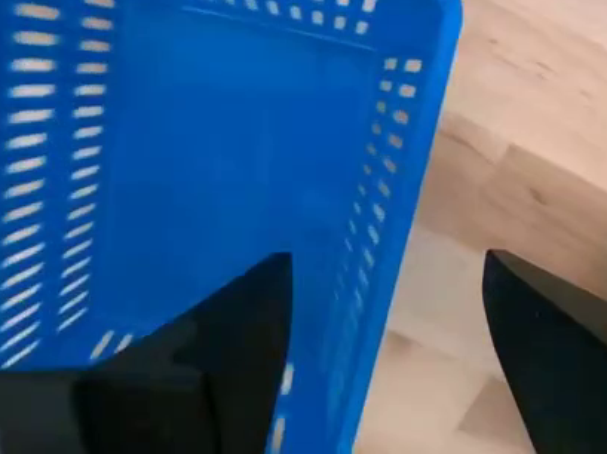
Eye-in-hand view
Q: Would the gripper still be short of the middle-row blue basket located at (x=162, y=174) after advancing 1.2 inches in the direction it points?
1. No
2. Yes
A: 2
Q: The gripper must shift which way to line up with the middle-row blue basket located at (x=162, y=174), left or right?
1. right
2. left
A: 2
